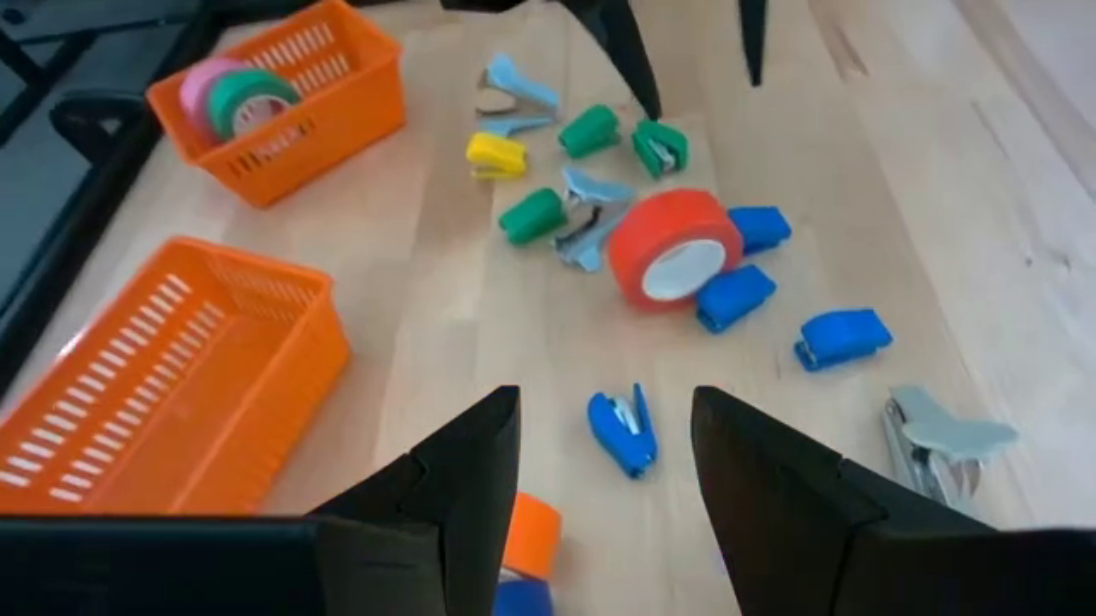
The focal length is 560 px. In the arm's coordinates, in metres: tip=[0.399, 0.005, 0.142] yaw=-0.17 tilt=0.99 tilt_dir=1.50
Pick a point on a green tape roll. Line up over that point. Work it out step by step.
Green tape roll: pixel (252, 94)
Going straight down, the gripper lands at: (628, 569)
Gap right in the image ≈ -0.225 m
Gap up in the image ≈ 0.284 m
Image right, in the arm's axes = (cos(yaw), sin(yaw)) = (cos(-0.17), sin(-0.17)) = (0.986, -0.169)
Image up, in the arm's axes = (-sin(yaw), cos(yaw)) = (0.169, 0.986)
Move = gap right · image right + gap up · image up = -0.225 · (0.986, -0.169) + 0.284 · (0.169, 0.986) = (-0.174, 0.318) m
New position = tip + move = (0.399, 0.005) + (-0.174, 0.318) = (0.225, 0.323) m
Length of the move = √((-0.174)² + 0.318²) = 0.362 m
Lined up before moving (within 0.02 m)? 0.362 ≥ 0.02, so no
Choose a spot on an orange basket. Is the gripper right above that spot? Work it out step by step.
Orange basket: pixel (158, 425)
Going straight down, the gripper lands at: (628, 569)
Gap right in the image ≈ -0.247 m
Gap up in the image ≈ 0.076 m
Image right, in the arm's axes = (cos(yaw), sin(yaw)) = (cos(-0.17), sin(-0.17)) = (0.986, -0.169)
Image up, in the arm's axes = (-sin(yaw), cos(yaw)) = (0.169, 0.986)
Move = gap right · image right + gap up · image up = -0.247 · (0.986, -0.169) + 0.076 · (0.169, 0.986) = (-0.231, 0.117) m
New position = tip + move = (0.399, 0.005) + (-0.231, 0.117) = (0.168, 0.122) m
Length of the move = √((-0.231)² + 0.117²) = 0.259 m
Lined up (within 0.02 m)? 0.259 ≥ 0.02, so no
